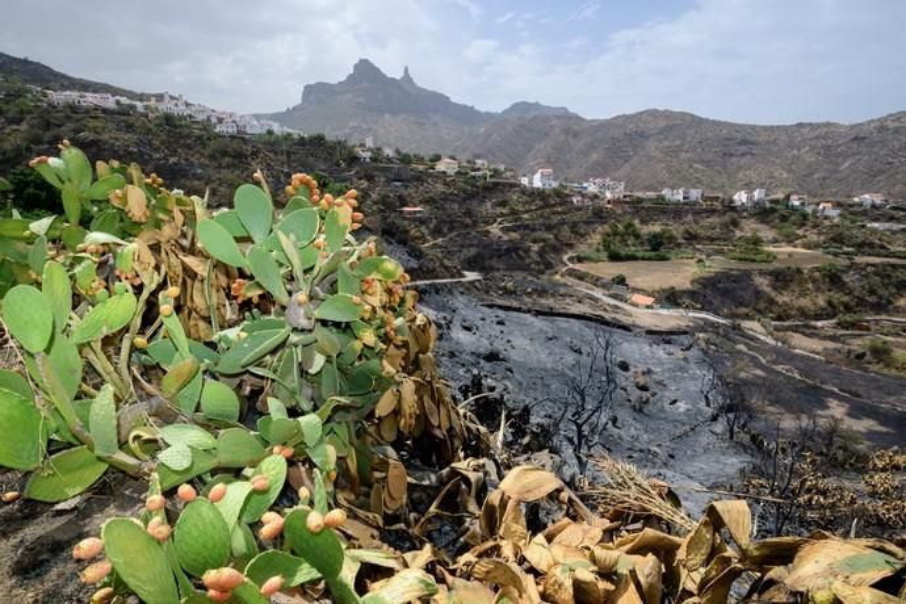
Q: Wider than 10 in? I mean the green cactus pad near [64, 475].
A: No.
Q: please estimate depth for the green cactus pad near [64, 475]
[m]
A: 1.994 m.
